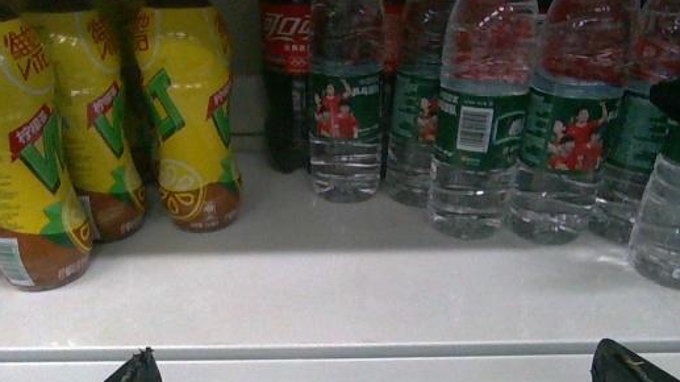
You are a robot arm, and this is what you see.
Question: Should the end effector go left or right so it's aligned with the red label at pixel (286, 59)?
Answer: My answer: left.

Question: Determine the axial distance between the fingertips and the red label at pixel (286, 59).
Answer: I'd say 16.5 in.

